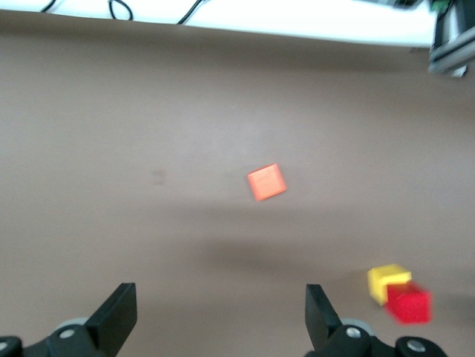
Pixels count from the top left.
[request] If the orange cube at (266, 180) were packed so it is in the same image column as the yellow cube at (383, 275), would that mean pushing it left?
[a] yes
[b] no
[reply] b
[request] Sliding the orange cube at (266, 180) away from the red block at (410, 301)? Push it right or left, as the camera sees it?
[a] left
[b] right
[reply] a
